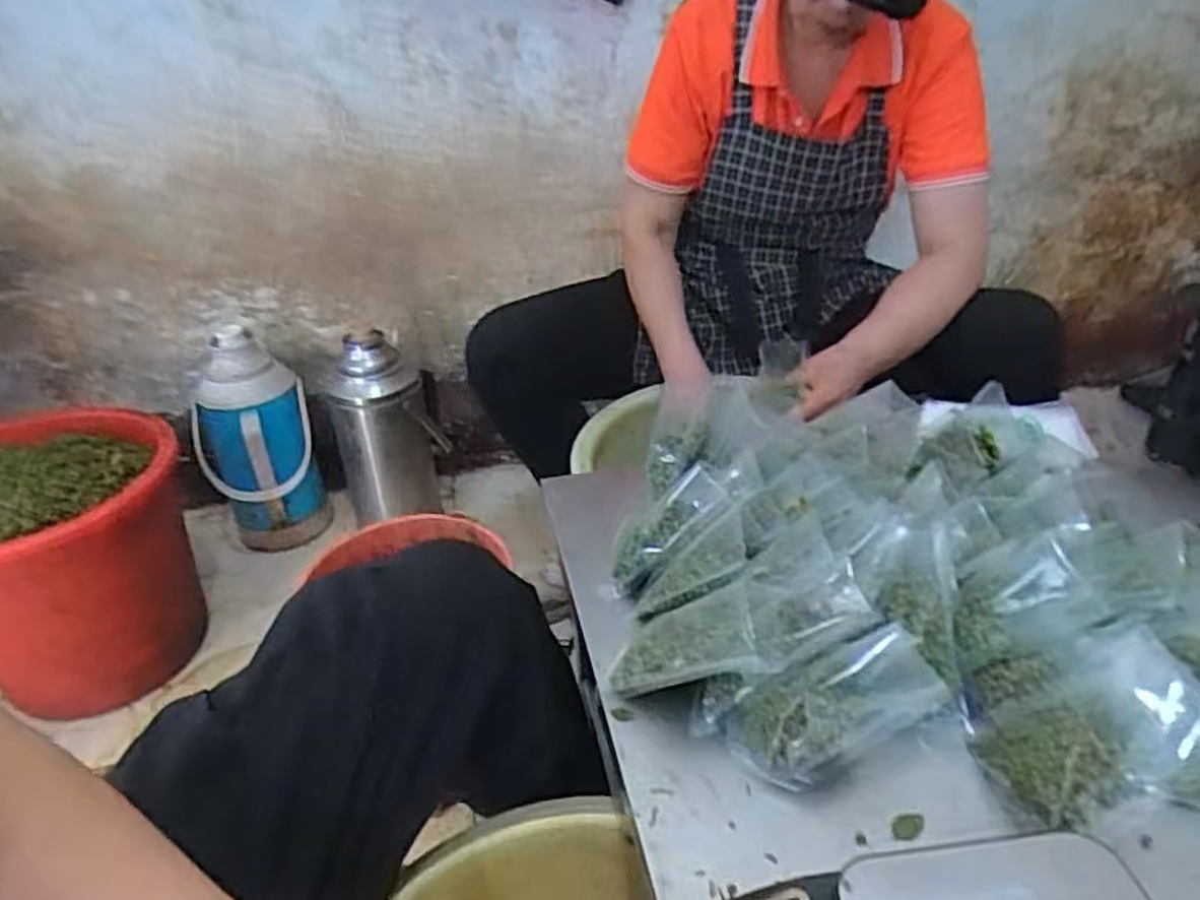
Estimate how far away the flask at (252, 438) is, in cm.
133.2
